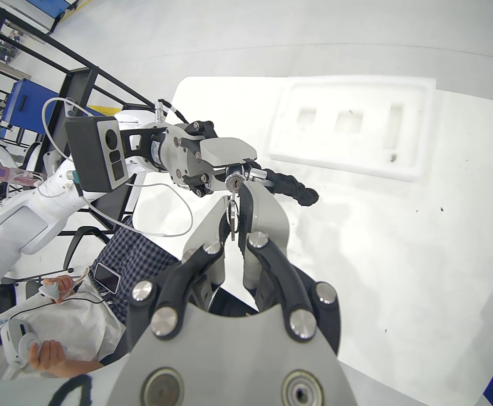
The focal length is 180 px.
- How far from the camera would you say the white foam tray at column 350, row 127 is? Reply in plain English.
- The depth is 15.4 inches.
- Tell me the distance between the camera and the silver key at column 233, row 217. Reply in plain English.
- The depth is 4.3 inches.
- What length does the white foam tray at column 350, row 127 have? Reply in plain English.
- I make the white foam tray at column 350, row 127 about 12.9 inches.
